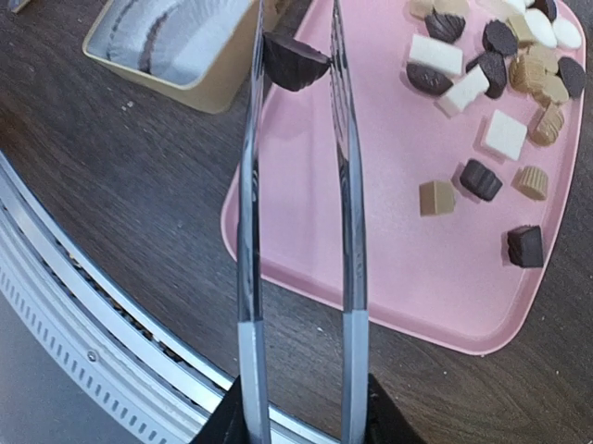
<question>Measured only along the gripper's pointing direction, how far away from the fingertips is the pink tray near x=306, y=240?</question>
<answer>11.6 centimeters</answer>
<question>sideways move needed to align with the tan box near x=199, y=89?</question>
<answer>6.0 centimeters to the left</answer>
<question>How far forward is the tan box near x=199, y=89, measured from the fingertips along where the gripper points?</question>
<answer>11.7 centimeters</answer>
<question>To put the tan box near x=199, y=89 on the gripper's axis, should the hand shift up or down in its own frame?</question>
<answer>up</answer>
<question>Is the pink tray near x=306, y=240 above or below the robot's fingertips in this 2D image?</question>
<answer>above</answer>
